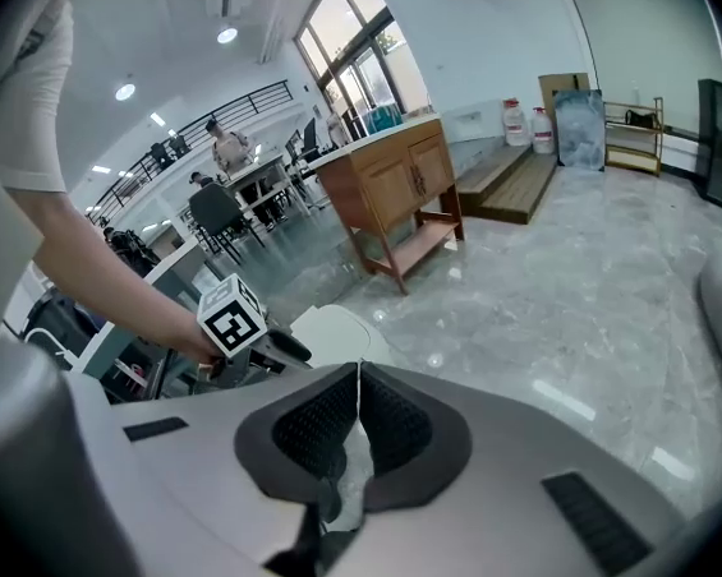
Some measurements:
<question>Is pixel [367, 172] further back in the scene than the bin at [330, 333]?
A) No B) Yes</question>
<answer>B</answer>
<question>Pixel [468, 147] is how far from pixel [294, 123]?
A) 3.48 meters B) 1.29 meters C) 2.12 meters D) 5.71 meters</question>
<answer>D</answer>
<question>Which is further off, pixel [220, 190] or pixel [294, 123]?
A) pixel [294, 123] B) pixel [220, 190]</question>
<answer>A</answer>
<question>Based on this photo, what's the distance between pixel [476, 137] and the bin at [330, 333]?
A) 3.24 meters B) 11.48 meters C) 21.61 meters D) 6.09 meters</question>
<answer>A</answer>
<question>Taking 1.3 meters as the threshold, is pixel [468, 147] beyond it from the camera?
A) No B) Yes</question>
<answer>B</answer>
<question>Judge whether pixel [371, 301] lies more than 2 meters away from the camera.
A) No B) Yes</question>
<answer>A</answer>
<question>the depth at pixel [205, 375]?
A) 0.24 meters B) 0.38 meters</question>
<answer>A</answer>
<question>How far are pixel [205, 375] and pixel [367, 172] from each other?
A) 0.74 meters B) 0.36 meters</question>
<answer>A</answer>
